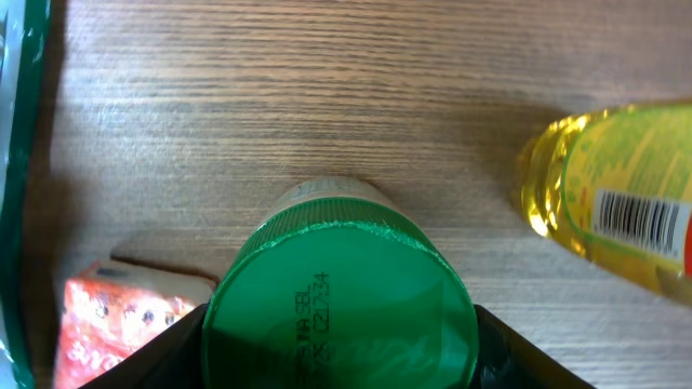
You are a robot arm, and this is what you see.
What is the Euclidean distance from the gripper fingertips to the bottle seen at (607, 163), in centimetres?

10.6

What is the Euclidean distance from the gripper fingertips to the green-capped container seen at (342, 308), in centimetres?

2.0

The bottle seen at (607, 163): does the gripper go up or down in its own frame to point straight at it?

up

